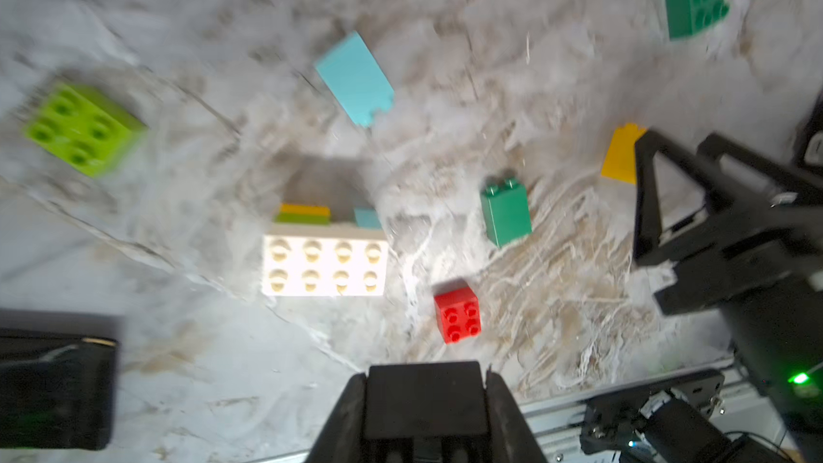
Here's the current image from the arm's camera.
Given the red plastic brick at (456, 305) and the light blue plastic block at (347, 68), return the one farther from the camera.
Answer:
the red plastic brick
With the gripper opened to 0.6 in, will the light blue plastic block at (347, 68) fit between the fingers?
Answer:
no
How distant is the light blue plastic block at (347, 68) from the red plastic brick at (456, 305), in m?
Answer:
0.178 m
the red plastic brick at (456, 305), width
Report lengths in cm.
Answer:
3.5 cm
